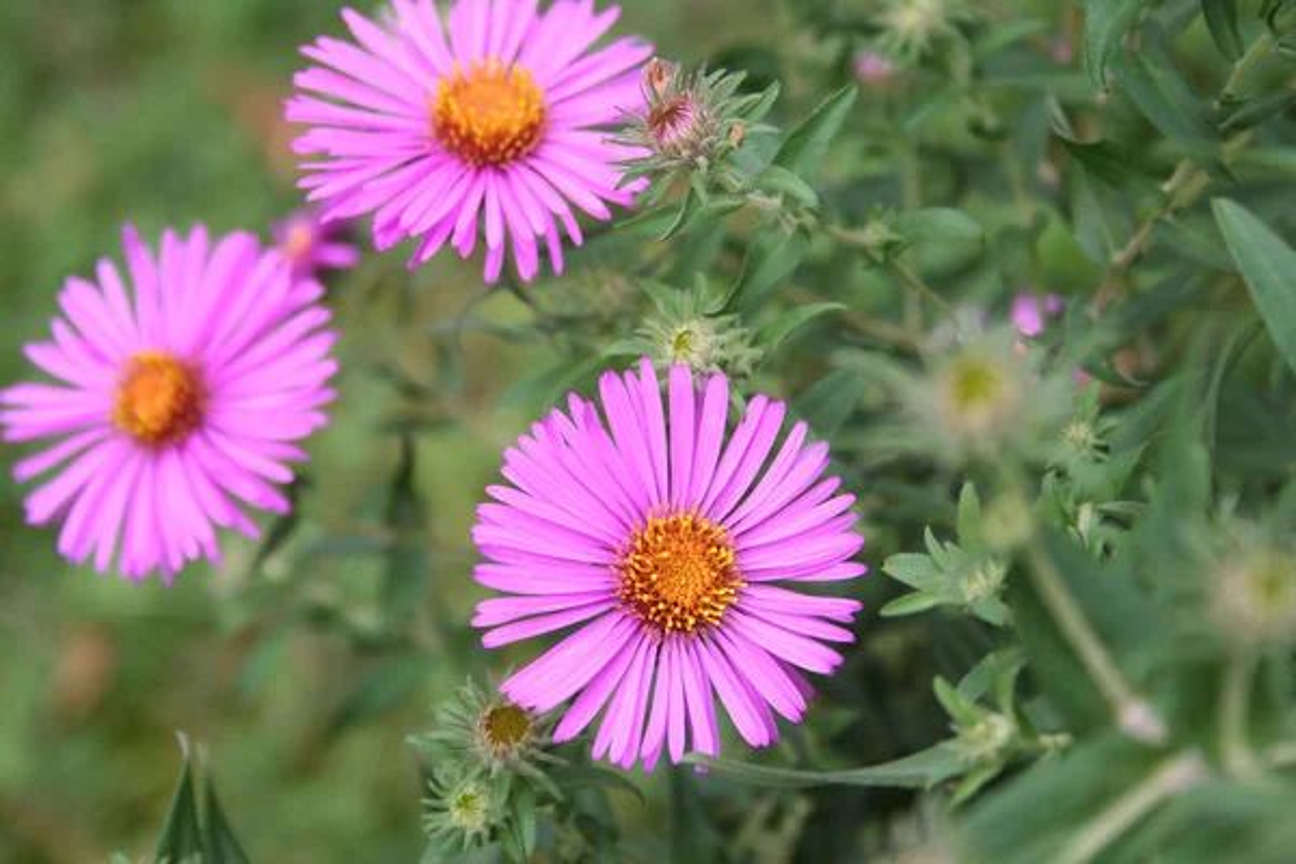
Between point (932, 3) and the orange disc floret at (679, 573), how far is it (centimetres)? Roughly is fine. 8
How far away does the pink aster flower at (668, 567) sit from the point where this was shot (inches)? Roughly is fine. 9
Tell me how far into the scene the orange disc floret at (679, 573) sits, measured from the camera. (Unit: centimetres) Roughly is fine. 23
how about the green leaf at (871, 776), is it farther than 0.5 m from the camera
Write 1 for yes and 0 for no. 0
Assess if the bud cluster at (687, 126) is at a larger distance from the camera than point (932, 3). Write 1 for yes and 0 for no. 0
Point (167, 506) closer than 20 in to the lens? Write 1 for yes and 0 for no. 1
